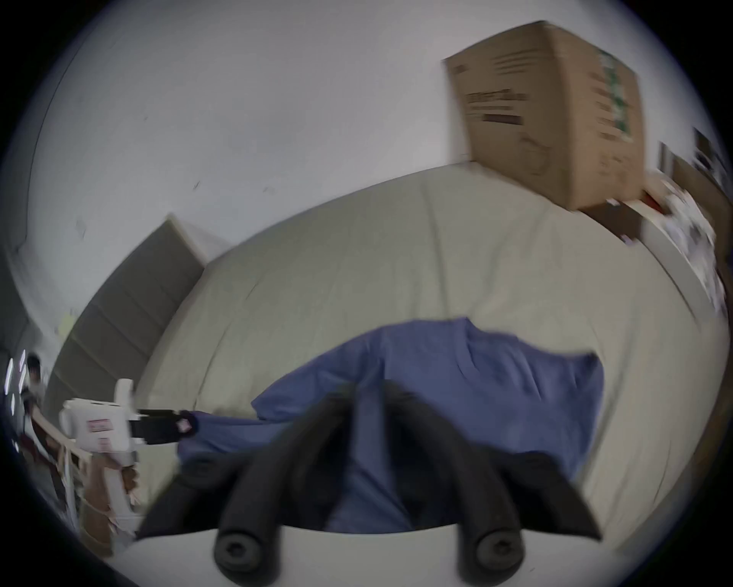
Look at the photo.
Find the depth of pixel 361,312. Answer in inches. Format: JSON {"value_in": 14.4}
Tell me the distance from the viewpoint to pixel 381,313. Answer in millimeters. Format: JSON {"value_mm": 348}
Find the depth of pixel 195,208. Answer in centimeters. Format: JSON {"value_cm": 83.1}
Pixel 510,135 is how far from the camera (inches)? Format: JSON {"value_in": 18.3}
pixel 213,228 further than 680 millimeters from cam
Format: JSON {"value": true}
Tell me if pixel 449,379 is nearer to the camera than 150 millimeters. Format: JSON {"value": false}
